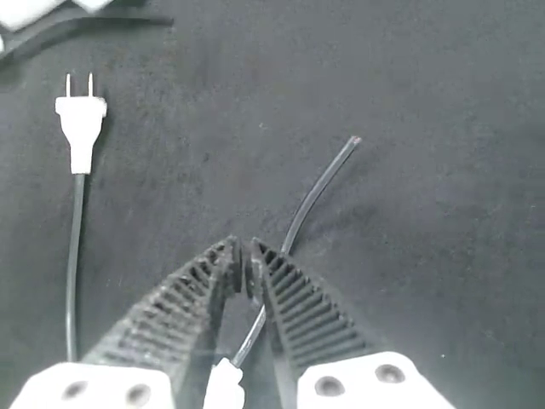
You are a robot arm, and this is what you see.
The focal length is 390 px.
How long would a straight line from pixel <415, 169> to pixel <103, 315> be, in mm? 182 mm
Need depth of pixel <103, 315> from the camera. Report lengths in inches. 7.9 in
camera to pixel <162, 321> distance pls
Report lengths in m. 0.092 m
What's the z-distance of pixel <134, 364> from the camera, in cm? 8.0 cm
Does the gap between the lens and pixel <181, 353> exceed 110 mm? No
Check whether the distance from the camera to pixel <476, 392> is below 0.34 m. Yes
